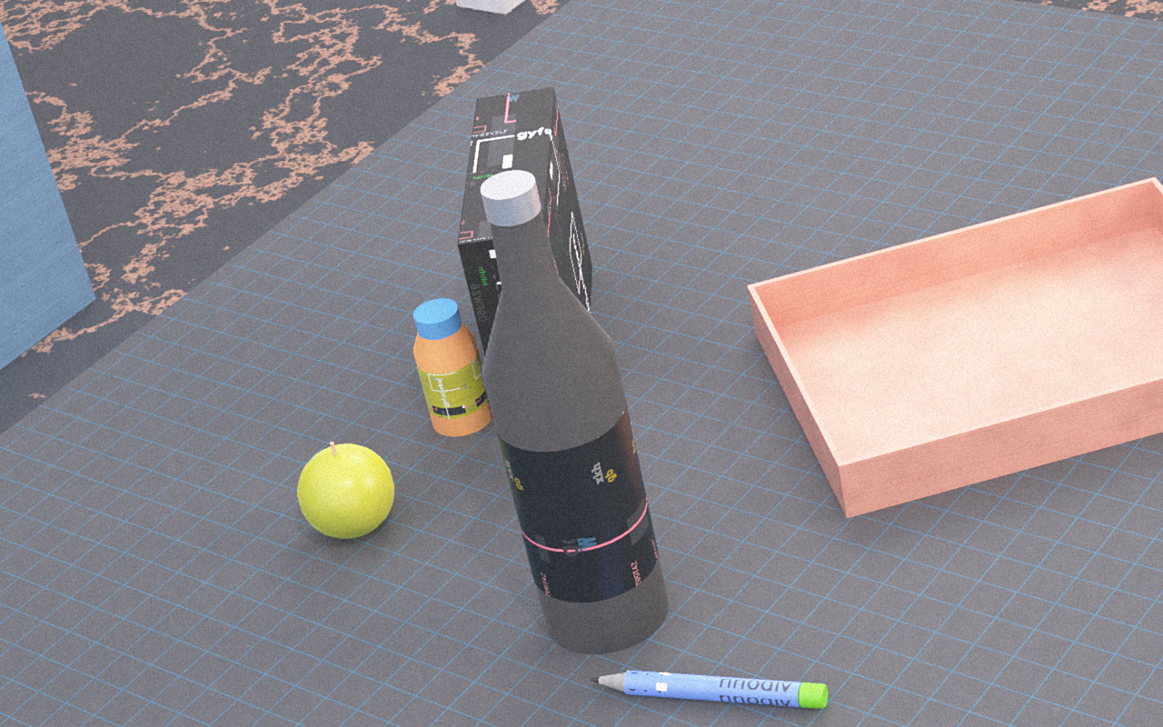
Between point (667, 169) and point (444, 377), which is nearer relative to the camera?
point (444, 377)

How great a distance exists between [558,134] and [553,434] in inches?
16.08

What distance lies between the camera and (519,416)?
1.40m

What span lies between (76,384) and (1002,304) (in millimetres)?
672

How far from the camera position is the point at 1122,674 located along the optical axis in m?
1.40

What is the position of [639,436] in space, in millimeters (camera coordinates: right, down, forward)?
(38, 48, 1670)

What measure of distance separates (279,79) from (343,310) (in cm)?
226.9

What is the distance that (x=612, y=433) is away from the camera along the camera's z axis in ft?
4.67

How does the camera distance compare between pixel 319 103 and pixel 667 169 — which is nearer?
pixel 667 169

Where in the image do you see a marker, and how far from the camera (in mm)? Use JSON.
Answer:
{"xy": [718, 689], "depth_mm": 1432}

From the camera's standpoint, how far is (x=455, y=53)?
4.04 m

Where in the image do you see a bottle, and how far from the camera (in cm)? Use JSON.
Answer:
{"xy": [567, 442], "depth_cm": 140.9}

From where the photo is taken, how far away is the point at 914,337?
170.0 centimetres

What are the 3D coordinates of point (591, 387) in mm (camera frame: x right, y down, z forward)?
(6, 13, 1398)

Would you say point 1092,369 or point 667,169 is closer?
point 1092,369

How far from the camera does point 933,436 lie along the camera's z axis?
5.266ft

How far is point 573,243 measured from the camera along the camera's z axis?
176.5 cm

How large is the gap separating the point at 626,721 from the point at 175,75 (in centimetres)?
288.9

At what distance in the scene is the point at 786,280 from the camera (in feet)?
5.65
